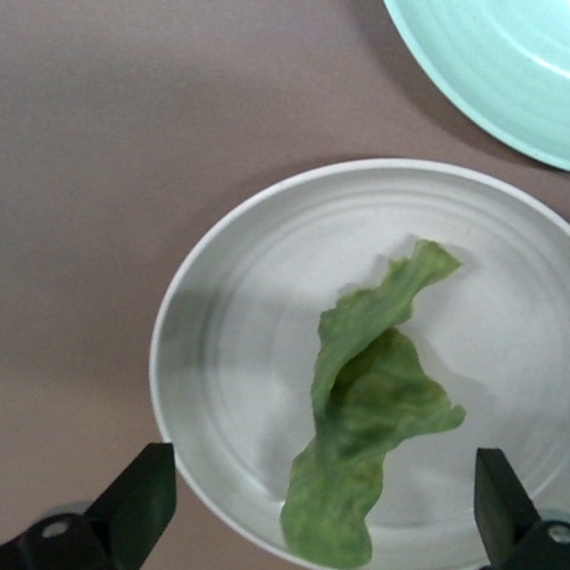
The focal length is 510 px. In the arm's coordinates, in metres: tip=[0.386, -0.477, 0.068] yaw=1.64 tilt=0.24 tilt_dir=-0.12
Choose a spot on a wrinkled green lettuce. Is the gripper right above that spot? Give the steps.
Wrinkled green lettuce: pixel (375, 399)
Spot straight below the gripper: (335, 410)
Offset right in the picture ≈ 0.015 m
Offset up in the picture ≈ 0.003 m
Picture right, in the arm's axes = (cos(yaw), sin(yaw)) = (cos(1.64), sin(1.64)) = (-0.069, 0.998)
Picture up, in the arm's axes = (-sin(yaw), cos(yaw)) = (-0.998, -0.069)
Move = offset right × picture right + offset up × picture up = 0.015 × (-0.069, 0.998) + 0.003 × (-0.998, -0.069) = (-0.004, 0.015) m
Target = tip + move = (0.386, -0.477) + (-0.004, 0.015) = (0.382, -0.462) m
Length of the move = √((-0.004)² + 0.015²) = 0.016 m
Lined up (within 0.02 m)? 0.016 < 0.02, so yes
